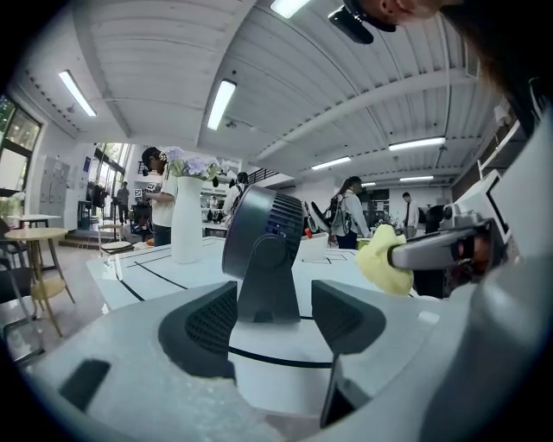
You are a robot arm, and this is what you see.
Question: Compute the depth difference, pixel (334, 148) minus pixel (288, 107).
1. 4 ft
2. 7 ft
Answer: 1. 4 ft

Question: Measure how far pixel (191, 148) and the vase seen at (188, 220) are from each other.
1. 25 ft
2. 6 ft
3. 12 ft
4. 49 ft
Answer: 3. 12 ft

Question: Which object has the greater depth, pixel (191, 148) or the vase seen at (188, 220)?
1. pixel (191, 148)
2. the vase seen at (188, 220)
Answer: 1. pixel (191, 148)

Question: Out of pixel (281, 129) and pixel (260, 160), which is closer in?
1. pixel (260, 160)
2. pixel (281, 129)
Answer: 2. pixel (281, 129)

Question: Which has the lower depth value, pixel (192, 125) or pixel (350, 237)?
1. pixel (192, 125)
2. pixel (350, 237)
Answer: 2. pixel (350, 237)

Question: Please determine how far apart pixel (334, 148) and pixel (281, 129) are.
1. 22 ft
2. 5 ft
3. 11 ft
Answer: 2. 5 ft

